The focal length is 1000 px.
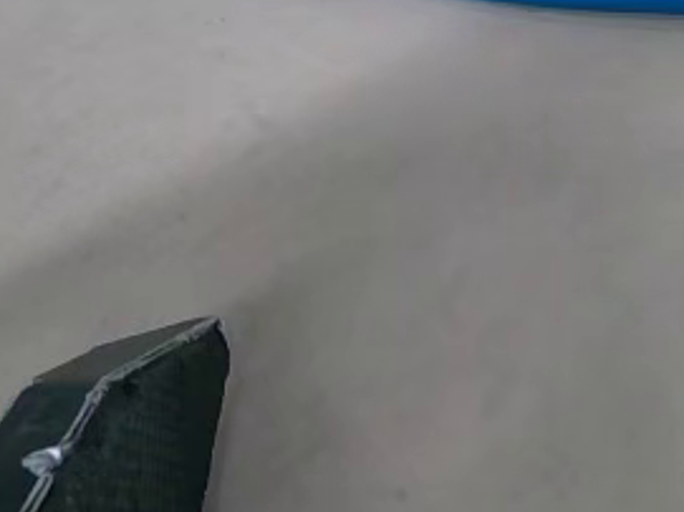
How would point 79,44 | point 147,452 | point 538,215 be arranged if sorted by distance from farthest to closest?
point 79,44
point 538,215
point 147,452

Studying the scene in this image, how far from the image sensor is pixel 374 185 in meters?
0.125

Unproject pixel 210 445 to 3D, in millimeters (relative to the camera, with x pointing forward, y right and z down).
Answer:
(102, -13, 19)

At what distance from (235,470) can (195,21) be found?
7.7cm

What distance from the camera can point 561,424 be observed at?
0.099 m

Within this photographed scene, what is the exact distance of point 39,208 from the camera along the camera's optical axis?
0.439ft

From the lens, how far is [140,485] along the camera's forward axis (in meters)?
0.081

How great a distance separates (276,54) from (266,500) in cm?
6.9

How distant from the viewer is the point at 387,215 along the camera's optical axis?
0.121 m

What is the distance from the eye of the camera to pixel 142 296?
121 mm

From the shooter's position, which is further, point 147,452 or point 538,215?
point 538,215

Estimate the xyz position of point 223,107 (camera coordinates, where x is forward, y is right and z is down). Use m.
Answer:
(0.140, -0.016, -0.020)

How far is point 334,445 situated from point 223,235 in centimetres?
3.4

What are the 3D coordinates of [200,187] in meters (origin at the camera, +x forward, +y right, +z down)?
(0.131, -0.018, -0.009)

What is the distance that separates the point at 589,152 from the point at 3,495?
0.260ft

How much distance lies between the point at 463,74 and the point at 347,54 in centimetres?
1.8

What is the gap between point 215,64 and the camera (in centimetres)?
14.6

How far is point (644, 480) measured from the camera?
0.094 m

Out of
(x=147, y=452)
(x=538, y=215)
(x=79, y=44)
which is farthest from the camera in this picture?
(x=79, y=44)

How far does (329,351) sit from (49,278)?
0.037 meters

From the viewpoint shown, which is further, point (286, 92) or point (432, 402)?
point (286, 92)

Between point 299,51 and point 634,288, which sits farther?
point 299,51

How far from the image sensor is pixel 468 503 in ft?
0.314
